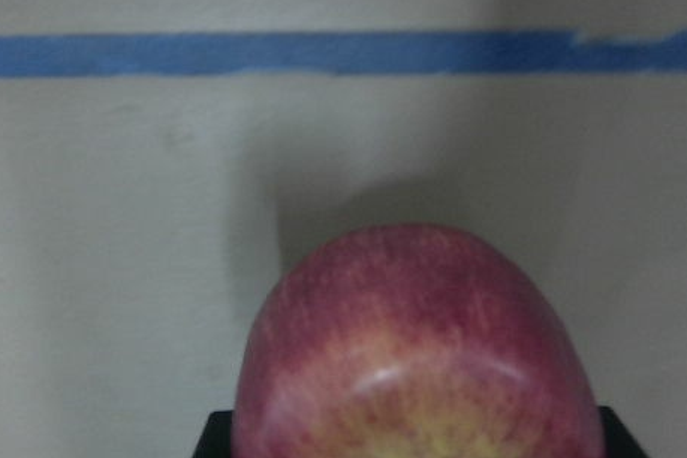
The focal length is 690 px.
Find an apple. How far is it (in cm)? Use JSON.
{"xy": [415, 407], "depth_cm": 10.9}
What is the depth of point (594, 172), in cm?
17.2
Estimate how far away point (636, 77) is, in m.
0.16
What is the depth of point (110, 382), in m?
0.19
